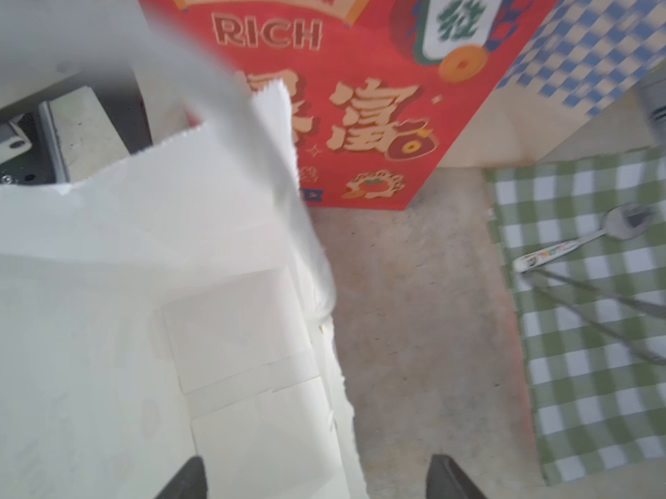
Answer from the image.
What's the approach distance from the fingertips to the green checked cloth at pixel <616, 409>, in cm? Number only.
19.9
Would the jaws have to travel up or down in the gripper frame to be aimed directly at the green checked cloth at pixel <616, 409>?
down
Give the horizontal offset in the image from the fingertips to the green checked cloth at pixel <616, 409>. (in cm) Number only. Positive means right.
+31.2
